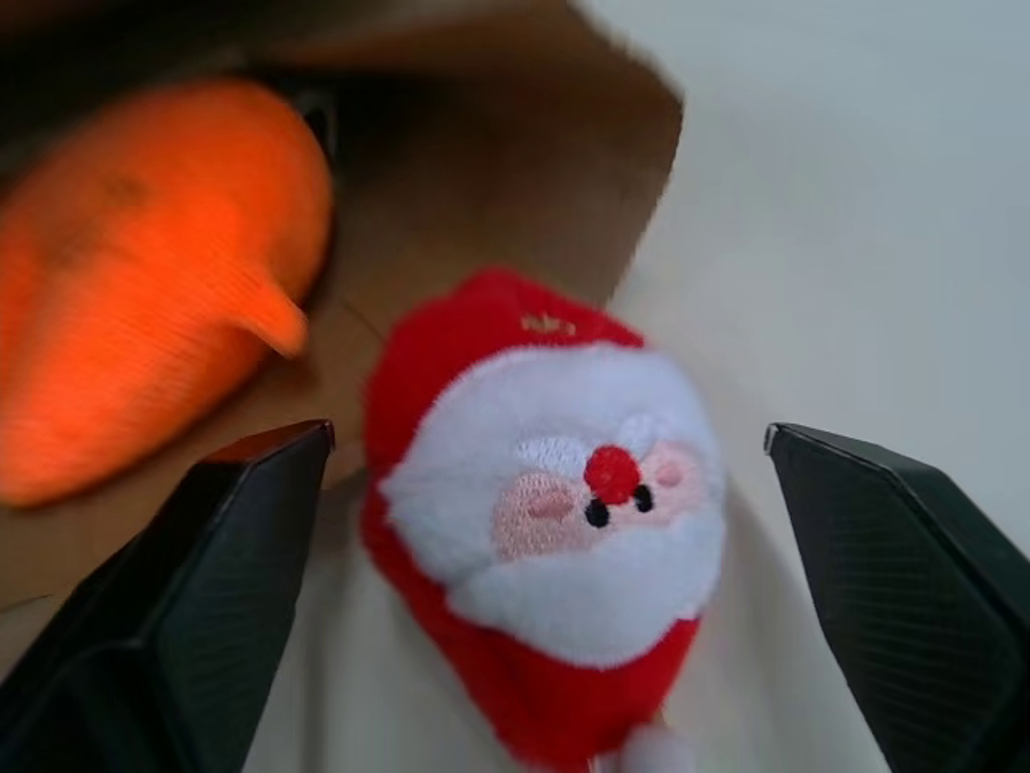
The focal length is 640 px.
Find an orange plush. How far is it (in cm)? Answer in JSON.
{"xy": [163, 242], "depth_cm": 11.9}
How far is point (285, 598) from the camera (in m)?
0.079
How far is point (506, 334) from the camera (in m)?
0.096
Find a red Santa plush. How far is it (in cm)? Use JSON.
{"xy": [541, 522], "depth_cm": 8.8}
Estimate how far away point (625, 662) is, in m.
0.086
